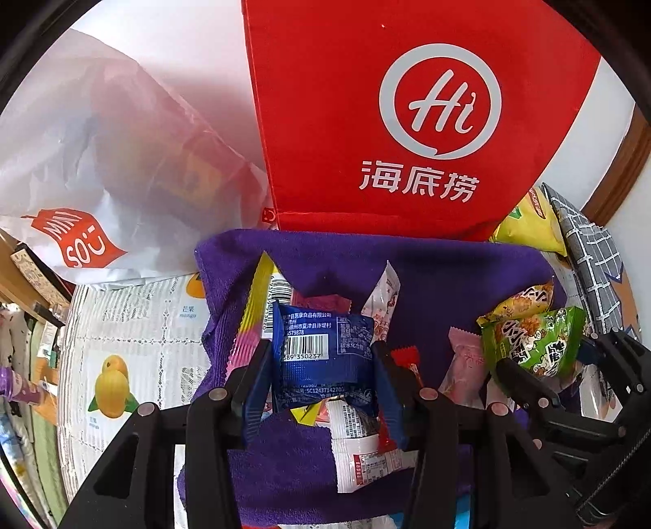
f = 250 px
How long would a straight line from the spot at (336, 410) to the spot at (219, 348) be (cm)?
9
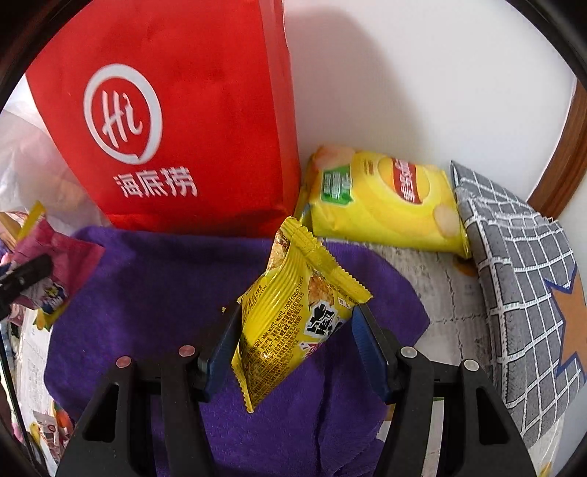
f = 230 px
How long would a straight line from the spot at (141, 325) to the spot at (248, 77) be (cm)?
22
